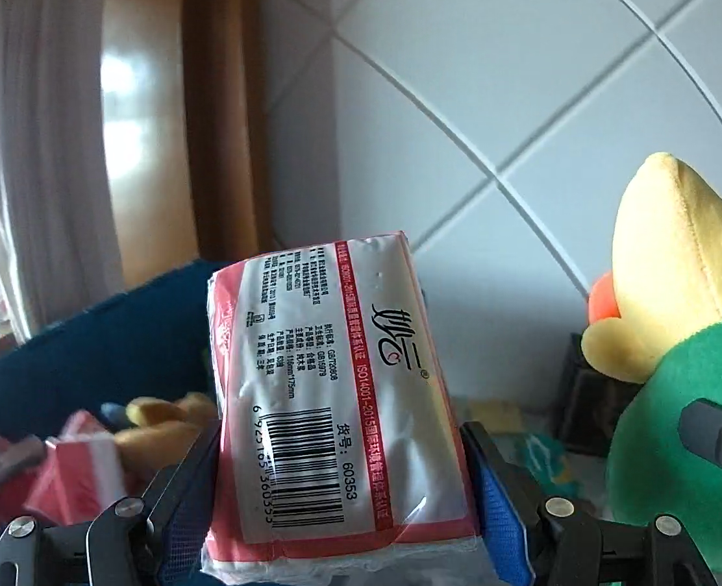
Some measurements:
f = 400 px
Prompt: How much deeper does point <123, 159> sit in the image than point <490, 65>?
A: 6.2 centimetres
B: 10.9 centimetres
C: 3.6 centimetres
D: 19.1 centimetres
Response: D

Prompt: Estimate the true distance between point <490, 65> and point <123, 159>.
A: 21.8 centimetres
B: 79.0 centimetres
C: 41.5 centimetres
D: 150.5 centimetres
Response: B

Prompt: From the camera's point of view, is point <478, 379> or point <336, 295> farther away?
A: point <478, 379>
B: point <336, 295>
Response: A

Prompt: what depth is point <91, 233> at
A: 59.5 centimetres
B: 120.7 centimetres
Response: B

